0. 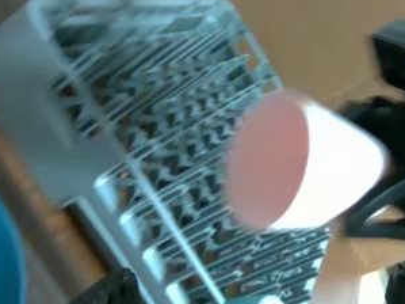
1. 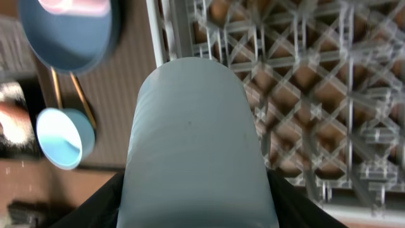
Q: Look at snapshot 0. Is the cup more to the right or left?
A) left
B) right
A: B
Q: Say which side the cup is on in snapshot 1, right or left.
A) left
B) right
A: A
